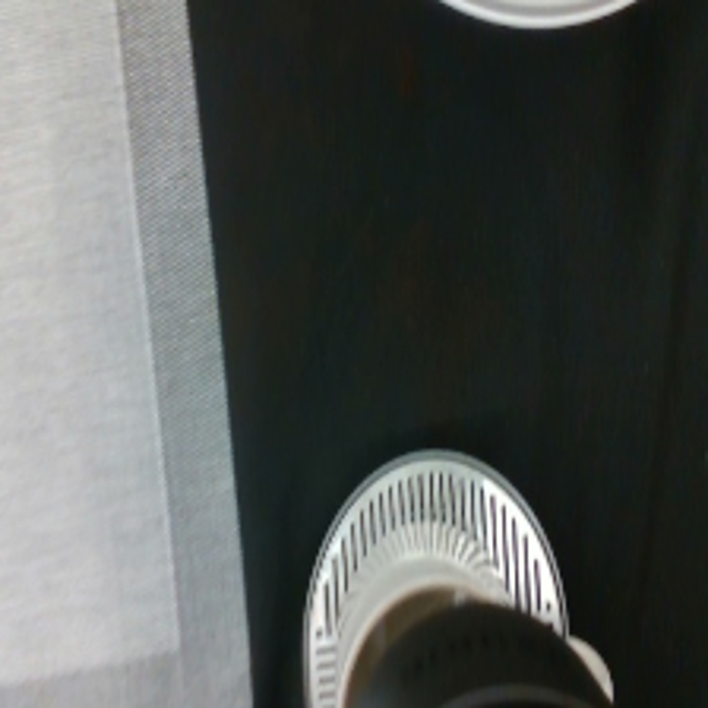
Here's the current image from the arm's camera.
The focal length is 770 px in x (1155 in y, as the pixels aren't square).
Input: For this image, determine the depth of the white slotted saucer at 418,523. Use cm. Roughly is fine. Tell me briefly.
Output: Maybe 44 centimetres.
